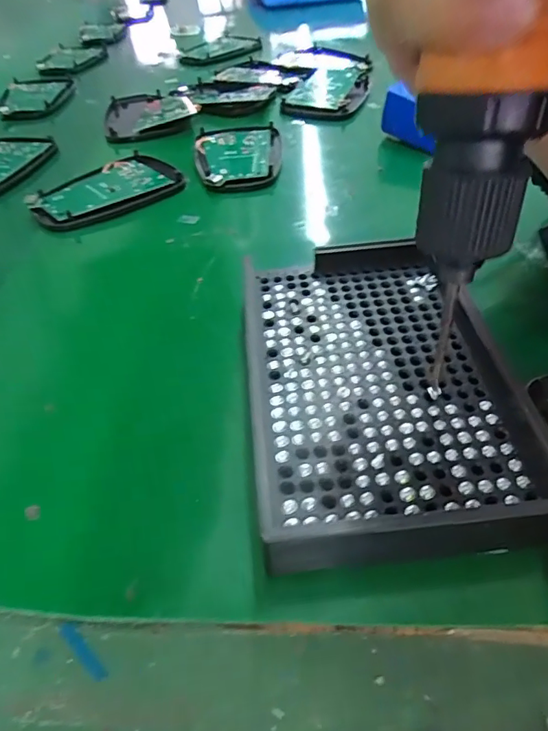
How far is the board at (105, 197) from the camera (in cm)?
31.7
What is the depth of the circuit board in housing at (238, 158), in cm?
34.6
